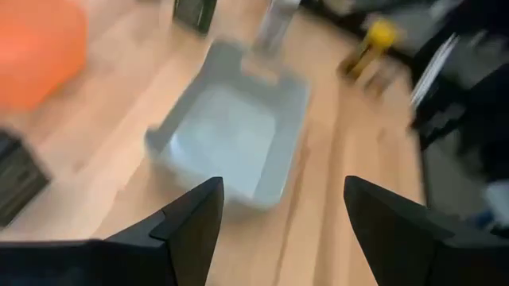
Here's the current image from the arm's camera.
Right now, the orange bin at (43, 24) is 374mm from the gripper tips.
